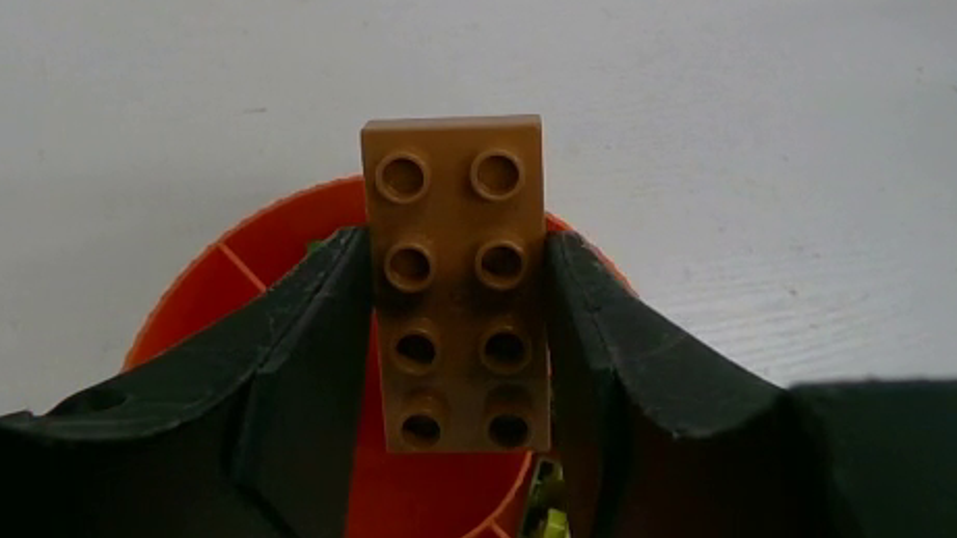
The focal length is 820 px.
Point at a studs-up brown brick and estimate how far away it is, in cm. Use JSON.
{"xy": [455, 208], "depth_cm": 14.3}
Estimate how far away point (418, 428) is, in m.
0.153
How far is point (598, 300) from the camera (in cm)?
10.5
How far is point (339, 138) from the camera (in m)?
0.350
